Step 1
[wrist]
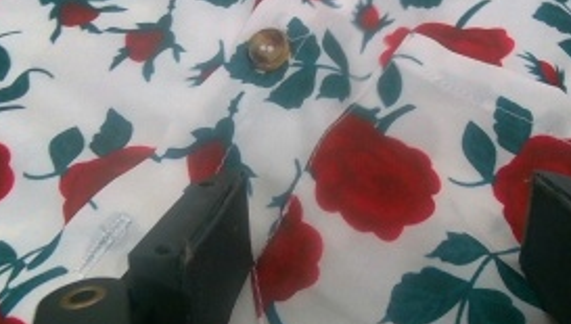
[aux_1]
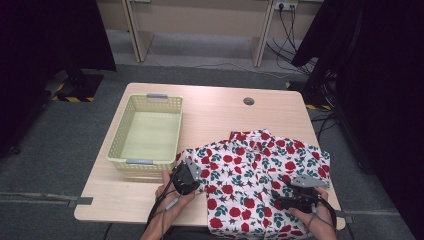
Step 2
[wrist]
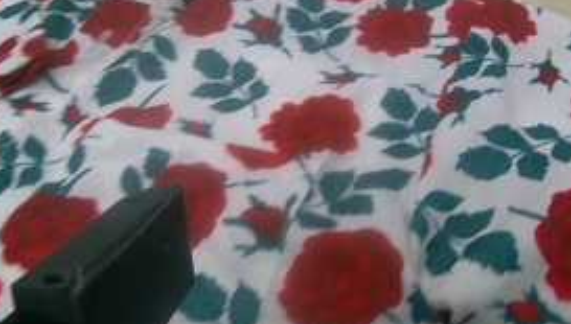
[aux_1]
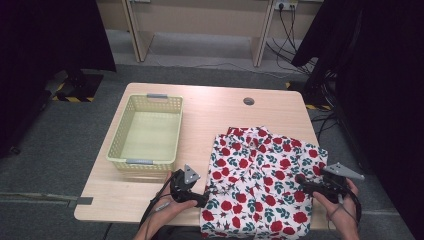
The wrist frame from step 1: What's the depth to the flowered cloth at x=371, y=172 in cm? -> 13.1cm
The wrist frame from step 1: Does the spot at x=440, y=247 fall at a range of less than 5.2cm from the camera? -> No
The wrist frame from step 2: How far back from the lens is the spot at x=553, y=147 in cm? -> 15.5cm
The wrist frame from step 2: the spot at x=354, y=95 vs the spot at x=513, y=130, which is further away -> The spot at x=354, y=95
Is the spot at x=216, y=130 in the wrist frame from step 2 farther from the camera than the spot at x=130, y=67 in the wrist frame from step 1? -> Yes
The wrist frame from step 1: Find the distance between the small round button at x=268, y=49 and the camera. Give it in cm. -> 14.9cm
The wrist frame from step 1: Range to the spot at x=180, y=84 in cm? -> 15.4cm
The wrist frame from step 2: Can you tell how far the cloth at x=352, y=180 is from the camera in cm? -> 16.3cm
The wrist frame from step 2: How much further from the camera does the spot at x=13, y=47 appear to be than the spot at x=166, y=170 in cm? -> 4.9cm
